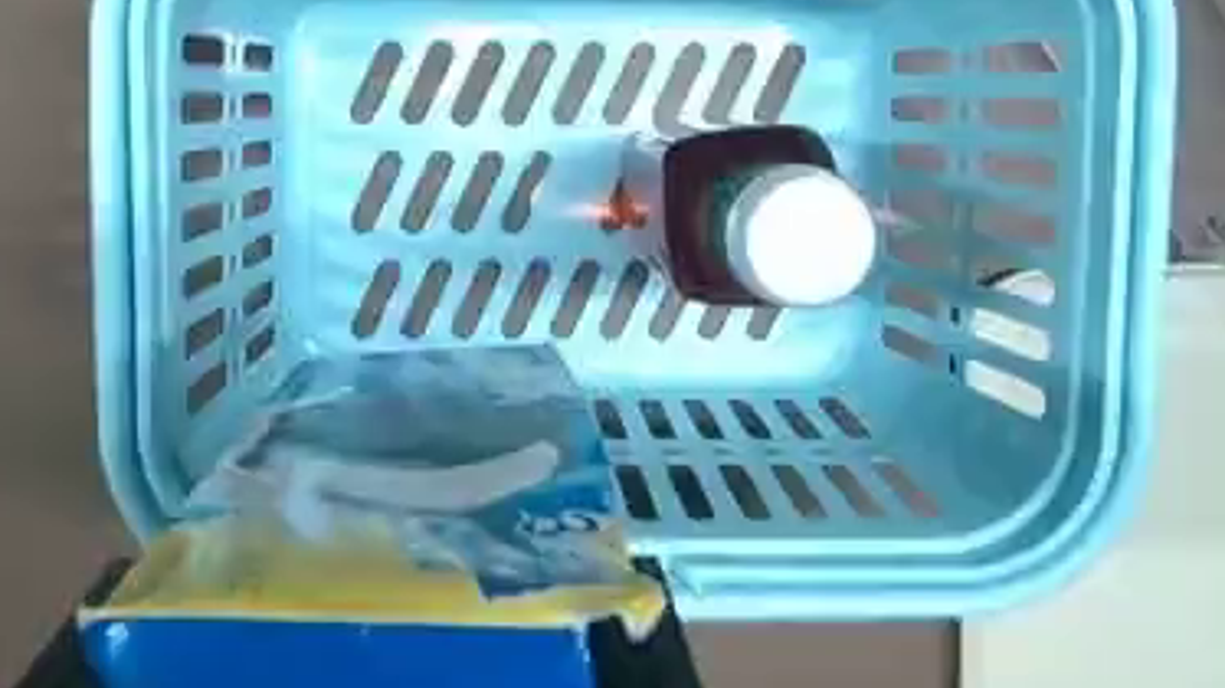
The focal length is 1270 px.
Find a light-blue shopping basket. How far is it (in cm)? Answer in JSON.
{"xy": [381, 57], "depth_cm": 54.5}
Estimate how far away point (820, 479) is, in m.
0.450
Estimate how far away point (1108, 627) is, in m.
0.573
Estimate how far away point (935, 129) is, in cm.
49.1
